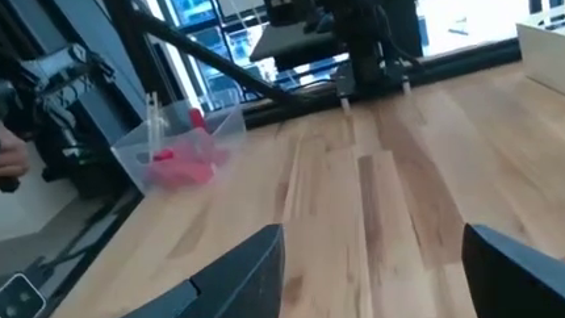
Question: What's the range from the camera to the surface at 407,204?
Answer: 40.7 centimeters

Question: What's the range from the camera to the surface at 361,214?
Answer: 42.0 centimeters

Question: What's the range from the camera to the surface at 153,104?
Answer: 77.1 centimeters

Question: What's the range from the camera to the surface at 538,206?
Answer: 34.0 centimeters

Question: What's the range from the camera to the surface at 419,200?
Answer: 40.8 centimeters

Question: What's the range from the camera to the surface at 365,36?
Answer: 68.5 centimeters

